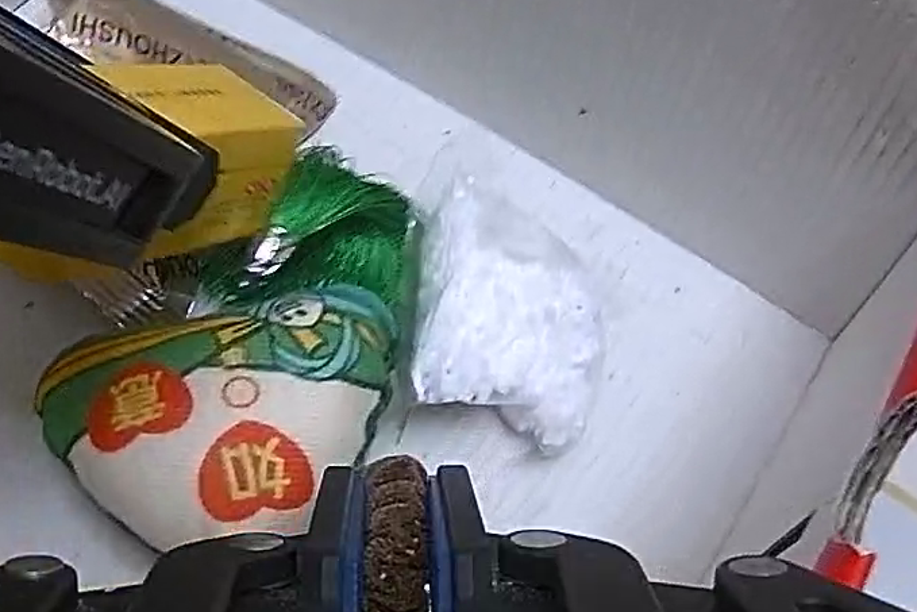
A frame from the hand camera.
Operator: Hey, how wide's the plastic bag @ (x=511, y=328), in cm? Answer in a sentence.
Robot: A gripper closing on the plastic bag @ (x=511, y=328) needs an opening of about 4.8 cm.
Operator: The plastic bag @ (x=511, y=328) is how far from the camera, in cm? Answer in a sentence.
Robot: The plastic bag @ (x=511, y=328) is at a depth of 22.7 cm.
